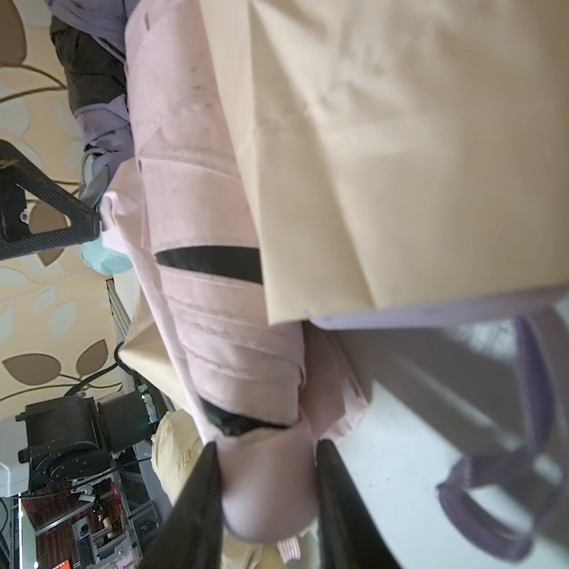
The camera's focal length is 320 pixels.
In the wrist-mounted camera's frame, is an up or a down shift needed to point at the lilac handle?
Up.
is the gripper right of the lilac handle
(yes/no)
No.
